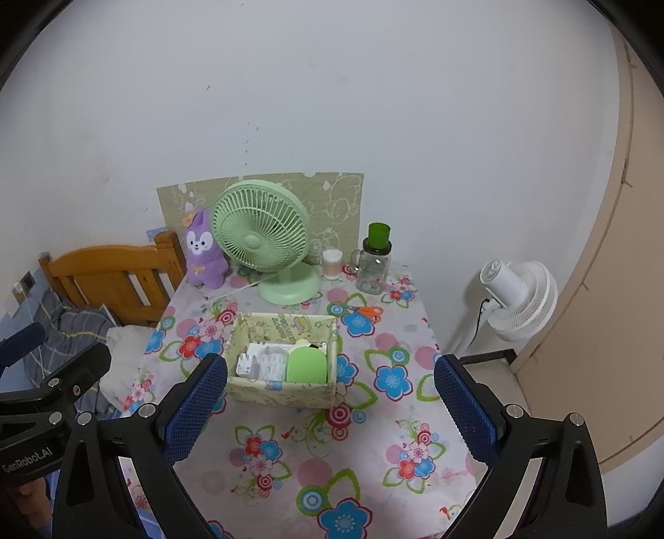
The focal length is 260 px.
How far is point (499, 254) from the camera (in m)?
0.785
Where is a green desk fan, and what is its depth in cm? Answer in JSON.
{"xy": [266, 241], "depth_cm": 47.7}
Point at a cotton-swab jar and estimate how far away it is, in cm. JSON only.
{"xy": [332, 263], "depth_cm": 69.2}
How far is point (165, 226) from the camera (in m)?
0.672
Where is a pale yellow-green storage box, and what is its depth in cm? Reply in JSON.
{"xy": [282, 393], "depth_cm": 38.9}
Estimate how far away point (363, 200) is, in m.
0.664
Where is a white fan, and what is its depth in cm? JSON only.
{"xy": [519, 299], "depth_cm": 64.5}
